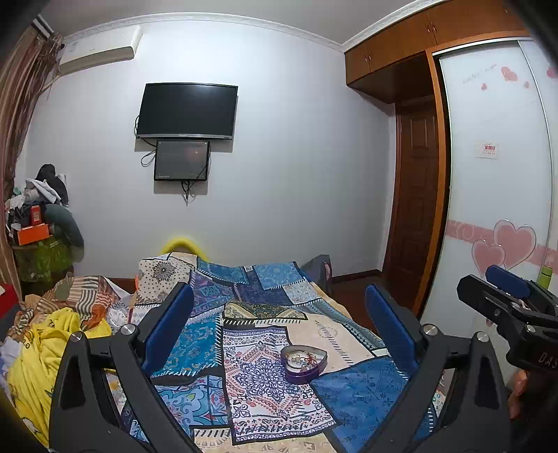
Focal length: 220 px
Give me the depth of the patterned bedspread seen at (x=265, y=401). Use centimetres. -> 27.4
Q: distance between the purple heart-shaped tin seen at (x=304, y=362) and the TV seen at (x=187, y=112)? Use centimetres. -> 159.1
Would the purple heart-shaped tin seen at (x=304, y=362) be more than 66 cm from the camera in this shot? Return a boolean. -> False
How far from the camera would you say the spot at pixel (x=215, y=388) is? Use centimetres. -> 28.1
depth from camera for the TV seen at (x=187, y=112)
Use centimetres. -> 128.1
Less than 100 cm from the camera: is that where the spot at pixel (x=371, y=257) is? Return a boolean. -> False
